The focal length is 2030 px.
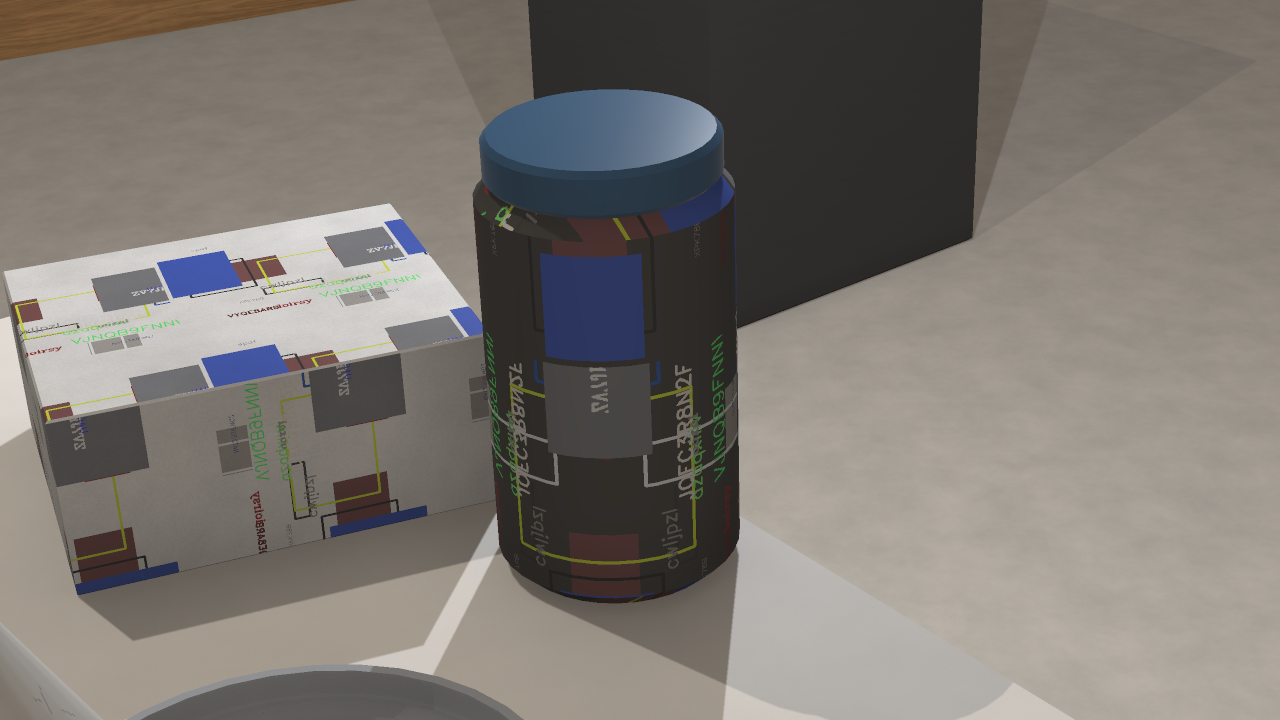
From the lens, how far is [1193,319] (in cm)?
230.4

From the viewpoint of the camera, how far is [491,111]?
118.03 inches

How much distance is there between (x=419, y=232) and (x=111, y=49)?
3.243 feet

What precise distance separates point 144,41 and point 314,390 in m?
2.830

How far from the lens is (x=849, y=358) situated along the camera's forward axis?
88.44 inches

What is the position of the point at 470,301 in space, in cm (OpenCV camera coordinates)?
(-20.1, -6.9, 241.2)

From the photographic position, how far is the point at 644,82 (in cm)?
225.8

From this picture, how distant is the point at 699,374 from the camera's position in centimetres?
62.3

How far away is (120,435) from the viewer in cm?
65.1

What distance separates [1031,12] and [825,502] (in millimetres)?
1600

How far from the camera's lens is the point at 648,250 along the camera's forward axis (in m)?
0.594

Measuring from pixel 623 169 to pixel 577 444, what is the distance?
9.0cm

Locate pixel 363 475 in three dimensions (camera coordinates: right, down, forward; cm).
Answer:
(-9.4, 3.9, 69.0)

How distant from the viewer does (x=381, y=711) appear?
0.566m

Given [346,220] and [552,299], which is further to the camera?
[346,220]

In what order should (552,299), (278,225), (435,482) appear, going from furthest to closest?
(278,225) > (435,482) > (552,299)

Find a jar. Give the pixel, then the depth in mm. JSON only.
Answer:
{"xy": [610, 341], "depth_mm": 605}

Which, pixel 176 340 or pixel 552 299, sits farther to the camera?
pixel 176 340
